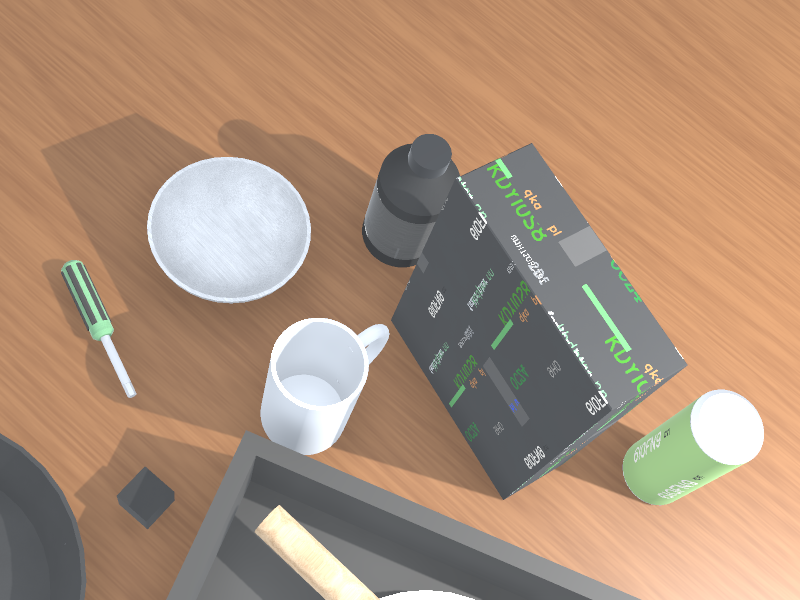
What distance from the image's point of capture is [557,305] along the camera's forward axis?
621mm

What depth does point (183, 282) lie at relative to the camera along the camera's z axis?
31.98 inches

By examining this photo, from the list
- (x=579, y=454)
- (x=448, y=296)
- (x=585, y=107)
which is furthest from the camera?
(x=585, y=107)

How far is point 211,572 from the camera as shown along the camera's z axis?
29.47 inches

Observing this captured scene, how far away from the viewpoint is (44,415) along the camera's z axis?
0.774 meters

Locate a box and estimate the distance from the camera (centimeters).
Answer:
(527, 322), 64.4 centimeters

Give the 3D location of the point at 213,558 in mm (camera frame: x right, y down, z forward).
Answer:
(-129, 178, 735)

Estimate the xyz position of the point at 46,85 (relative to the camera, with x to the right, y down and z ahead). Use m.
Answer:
(-0.292, -0.177, 0.880)

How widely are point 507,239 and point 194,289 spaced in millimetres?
286

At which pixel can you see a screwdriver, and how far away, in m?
(94, 315), 0.792 m

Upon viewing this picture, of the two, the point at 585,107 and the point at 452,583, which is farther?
the point at 585,107

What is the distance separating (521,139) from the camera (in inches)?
37.15

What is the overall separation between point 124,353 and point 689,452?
0.418 metres

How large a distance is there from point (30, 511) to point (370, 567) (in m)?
0.241

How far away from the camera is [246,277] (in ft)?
2.756

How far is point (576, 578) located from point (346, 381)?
0.698ft

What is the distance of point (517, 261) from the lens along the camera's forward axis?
0.628 metres

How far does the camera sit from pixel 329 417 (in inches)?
28.08

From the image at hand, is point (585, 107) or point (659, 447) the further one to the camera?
point (585, 107)
